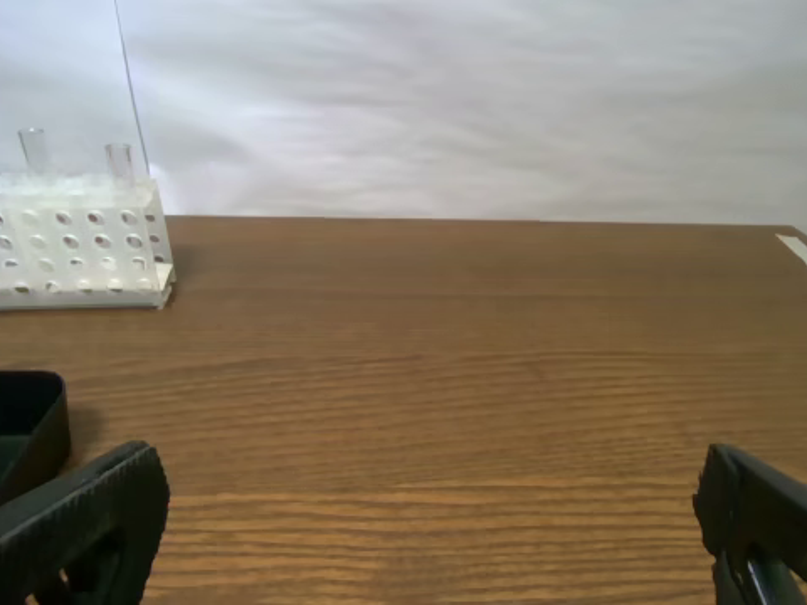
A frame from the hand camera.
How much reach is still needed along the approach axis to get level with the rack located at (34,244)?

About 27.5 cm along the axis.

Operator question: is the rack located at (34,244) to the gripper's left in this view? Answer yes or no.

Yes.

